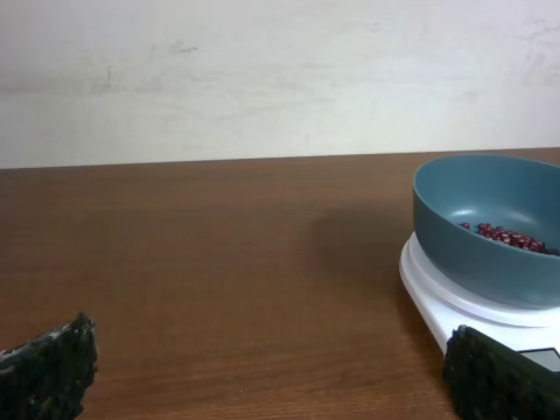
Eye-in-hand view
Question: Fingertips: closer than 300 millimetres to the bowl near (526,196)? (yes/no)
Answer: No.

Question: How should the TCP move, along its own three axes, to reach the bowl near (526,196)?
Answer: Right by 241 millimetres, down by 75 millimetres, forward by 261 millimetres.

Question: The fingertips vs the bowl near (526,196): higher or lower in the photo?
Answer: Lower.

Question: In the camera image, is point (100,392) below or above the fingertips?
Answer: Below.

